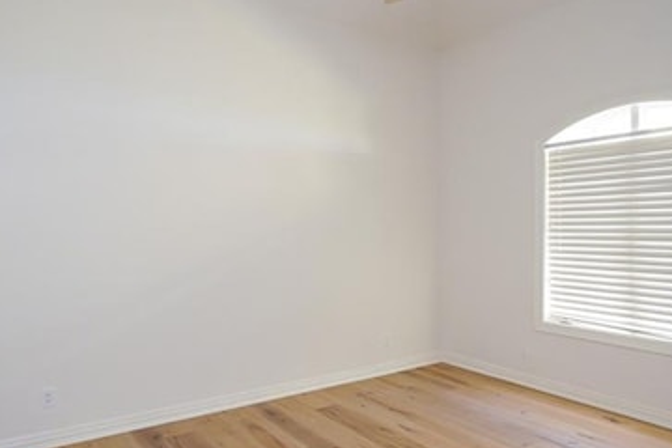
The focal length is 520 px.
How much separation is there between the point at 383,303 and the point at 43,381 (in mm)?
2819

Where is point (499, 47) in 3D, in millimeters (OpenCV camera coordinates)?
(1471, -1579, 4687)

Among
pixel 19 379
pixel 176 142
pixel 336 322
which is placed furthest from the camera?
pixel 336 322

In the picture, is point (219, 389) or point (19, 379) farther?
point (219, 389)

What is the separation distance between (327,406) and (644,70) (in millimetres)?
3373

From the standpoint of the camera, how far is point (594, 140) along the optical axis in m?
4.03

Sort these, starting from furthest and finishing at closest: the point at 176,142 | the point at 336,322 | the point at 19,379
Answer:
1. the point at 336,322
2. the point at 176,142
3. the point at 19,379

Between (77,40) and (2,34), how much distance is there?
1.35 ft

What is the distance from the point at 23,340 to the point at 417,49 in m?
4.14

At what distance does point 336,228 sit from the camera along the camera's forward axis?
4.61 metres

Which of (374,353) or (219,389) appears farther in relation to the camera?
(374,353)

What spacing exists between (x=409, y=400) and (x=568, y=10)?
3.34 m

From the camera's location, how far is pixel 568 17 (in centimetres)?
413

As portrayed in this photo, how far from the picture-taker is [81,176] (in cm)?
344

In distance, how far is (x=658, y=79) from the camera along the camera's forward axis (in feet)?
11.8

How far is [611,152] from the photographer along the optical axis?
393 centimetres

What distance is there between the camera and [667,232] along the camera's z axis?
360 cm

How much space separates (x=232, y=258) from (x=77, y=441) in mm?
1591

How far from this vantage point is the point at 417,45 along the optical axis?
512 centimetres

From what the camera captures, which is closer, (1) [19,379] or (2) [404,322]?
(1) [19,379]

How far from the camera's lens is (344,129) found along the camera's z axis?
15.4 ft

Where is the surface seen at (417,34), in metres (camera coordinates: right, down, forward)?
(0.77, -1.78, 4.94)

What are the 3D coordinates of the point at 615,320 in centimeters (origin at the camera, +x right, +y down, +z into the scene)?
(214, 74, 392)
